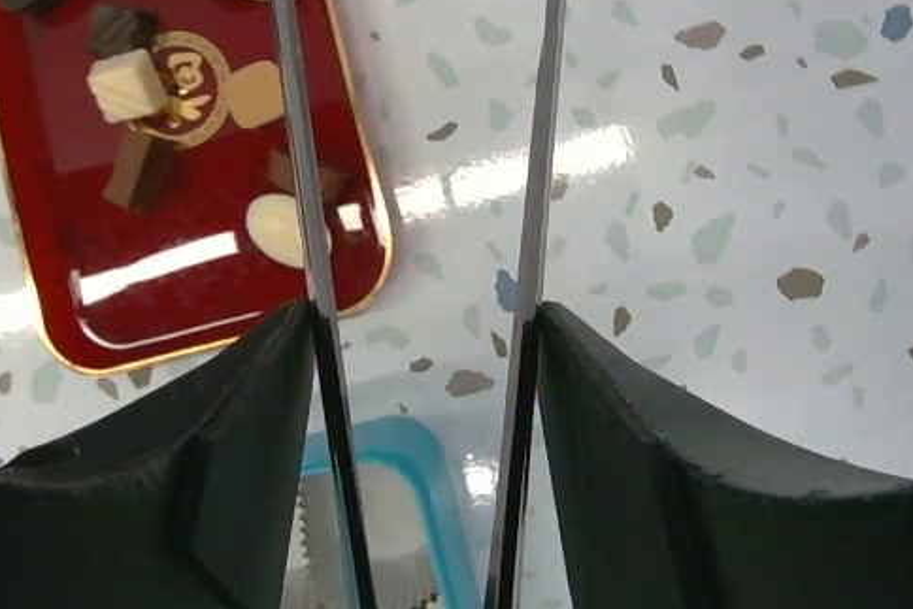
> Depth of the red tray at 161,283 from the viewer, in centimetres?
34.6 cm
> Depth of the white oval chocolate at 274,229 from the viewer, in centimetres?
31.9 cm
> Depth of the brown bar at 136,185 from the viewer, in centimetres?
32.7 cm
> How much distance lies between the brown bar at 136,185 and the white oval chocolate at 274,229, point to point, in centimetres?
6.6 cm
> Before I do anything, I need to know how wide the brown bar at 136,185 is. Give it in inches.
1.0 in
